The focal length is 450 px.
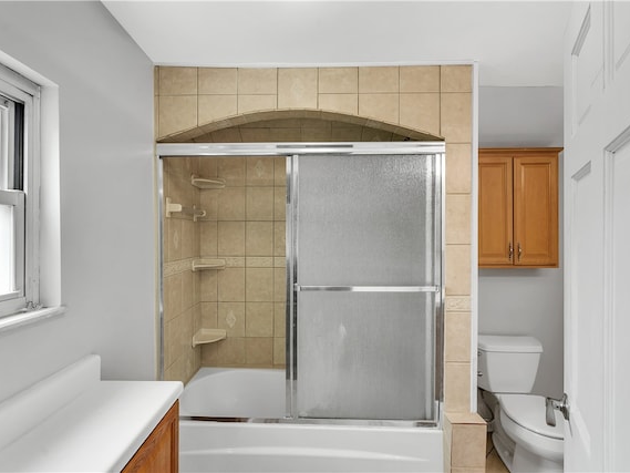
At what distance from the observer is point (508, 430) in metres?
2.70

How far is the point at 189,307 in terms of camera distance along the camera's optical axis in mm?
3332

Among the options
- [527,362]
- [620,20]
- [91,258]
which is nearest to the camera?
[620,20]

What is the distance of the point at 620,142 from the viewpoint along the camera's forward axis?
0.72 metres

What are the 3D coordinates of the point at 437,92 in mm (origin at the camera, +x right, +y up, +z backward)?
(692, 812, -2543)

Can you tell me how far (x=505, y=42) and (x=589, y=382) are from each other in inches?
73.5

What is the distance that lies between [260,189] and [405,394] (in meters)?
1.92

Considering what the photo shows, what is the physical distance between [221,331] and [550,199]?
2.60m

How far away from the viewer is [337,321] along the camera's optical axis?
260cm

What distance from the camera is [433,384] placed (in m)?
2.58

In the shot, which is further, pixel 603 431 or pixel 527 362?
pixel 527 362

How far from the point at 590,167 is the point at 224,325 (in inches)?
125

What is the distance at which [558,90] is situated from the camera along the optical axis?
10.4 ft

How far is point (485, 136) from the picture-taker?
3.16 m

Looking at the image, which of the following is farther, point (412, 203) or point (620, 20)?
point (412, 203)

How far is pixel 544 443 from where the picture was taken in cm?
250

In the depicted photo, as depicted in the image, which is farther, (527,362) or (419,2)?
(527,362)

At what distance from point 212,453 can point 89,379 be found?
116 centimetres

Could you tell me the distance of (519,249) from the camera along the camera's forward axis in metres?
2.99

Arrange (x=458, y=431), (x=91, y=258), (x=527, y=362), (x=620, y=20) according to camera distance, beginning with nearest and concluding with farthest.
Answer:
(x=620, y=20)
(x=91, y=258)
(x=458, y=431)
(x=527, y=362)

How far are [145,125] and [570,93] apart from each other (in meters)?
2.04

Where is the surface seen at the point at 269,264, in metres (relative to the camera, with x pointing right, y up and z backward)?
(-0.37, -0.23, -3.66)

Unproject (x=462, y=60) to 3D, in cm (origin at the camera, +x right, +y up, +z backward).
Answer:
(81, 97, -249)
